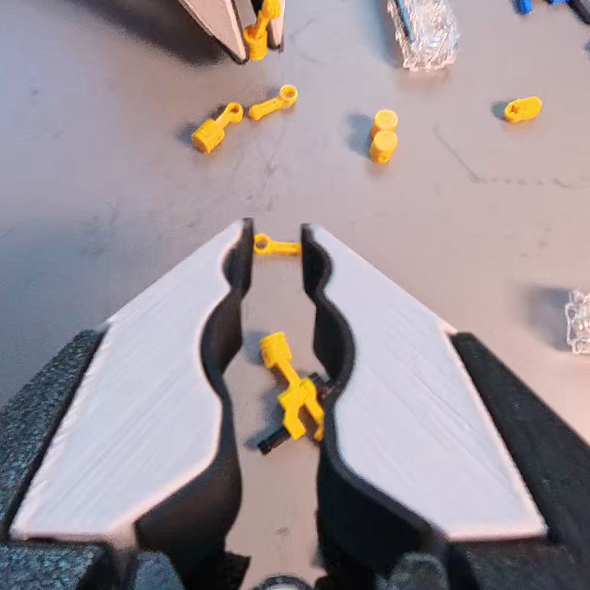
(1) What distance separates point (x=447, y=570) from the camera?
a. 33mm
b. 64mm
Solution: b
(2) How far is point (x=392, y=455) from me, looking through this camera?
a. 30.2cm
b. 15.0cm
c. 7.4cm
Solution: c
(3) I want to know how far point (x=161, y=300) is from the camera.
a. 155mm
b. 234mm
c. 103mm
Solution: c
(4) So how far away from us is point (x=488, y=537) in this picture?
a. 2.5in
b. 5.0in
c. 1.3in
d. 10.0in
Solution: a
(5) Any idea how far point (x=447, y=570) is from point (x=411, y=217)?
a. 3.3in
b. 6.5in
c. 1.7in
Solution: b
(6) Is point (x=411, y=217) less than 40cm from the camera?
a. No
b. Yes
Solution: b
